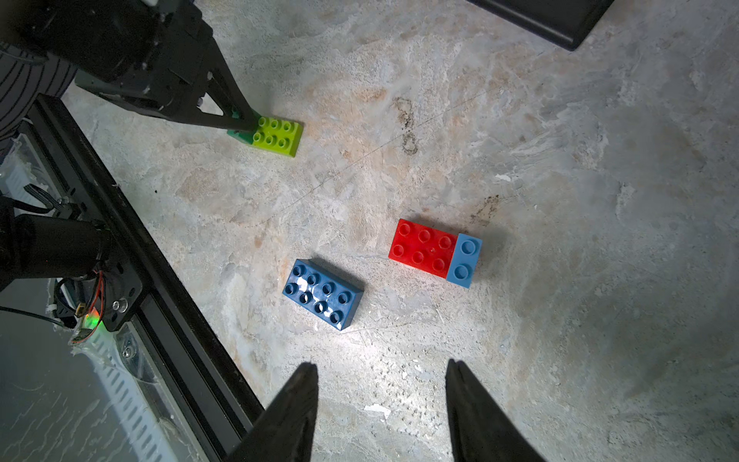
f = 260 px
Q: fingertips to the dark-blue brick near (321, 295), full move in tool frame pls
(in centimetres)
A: 5 cm left, 5 cm down and 11 cm forward.
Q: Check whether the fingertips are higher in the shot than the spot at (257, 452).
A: Yes.
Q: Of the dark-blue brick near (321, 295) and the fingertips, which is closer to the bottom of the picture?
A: The fingertips.
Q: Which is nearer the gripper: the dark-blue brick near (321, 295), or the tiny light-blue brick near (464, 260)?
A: The tiny light-blue brick.
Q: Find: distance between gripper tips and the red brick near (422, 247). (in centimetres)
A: About 11 cm.
